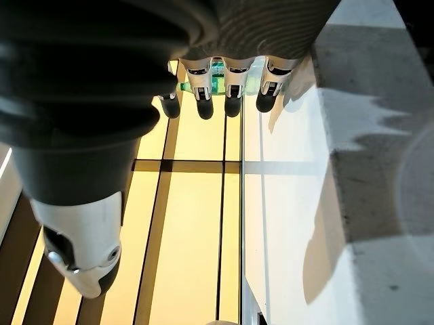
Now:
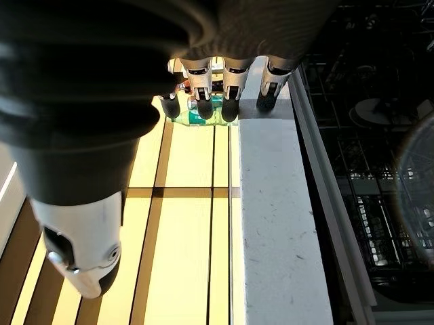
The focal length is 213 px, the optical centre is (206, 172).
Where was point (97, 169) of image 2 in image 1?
on the gripper
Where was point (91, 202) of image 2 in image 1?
on the gripper
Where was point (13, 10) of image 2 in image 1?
on the gripper
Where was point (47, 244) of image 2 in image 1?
on the gripper
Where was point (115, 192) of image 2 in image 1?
on the gripper
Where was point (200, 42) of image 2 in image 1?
on the gripper
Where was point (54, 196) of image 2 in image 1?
on the gripper
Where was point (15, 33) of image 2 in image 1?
on the gripper
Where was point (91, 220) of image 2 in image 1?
on the gripper
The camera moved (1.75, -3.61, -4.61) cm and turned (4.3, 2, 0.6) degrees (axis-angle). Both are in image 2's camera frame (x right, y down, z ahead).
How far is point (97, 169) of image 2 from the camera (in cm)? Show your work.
Same point in image 1: it moves with the camera, so can't triangulate
Depth by eye ≈ 6.1 cm
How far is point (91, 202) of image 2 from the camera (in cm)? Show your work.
Same point in image 1: it moves with the camera, so can't triangulate
Depth by eye ≈ 6.8 cm
